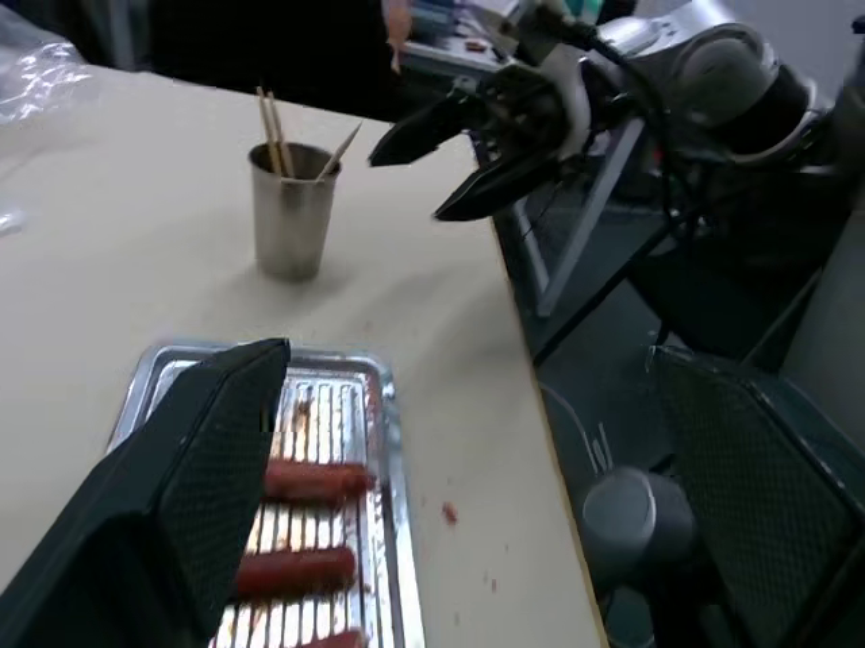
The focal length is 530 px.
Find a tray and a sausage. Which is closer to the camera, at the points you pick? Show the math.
Tray: pixel (338, 415), depth ≈ 29.0 cm
Sausage: pixel (280, 574), depth ≈ 21.3 cm
Comparison: 21.3 < 29.0
Closer: sausage
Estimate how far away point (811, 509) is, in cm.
6.1
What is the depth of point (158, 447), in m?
0.062
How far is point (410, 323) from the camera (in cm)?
37.9
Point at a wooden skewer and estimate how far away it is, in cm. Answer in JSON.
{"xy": [331, 168], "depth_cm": 37.0}
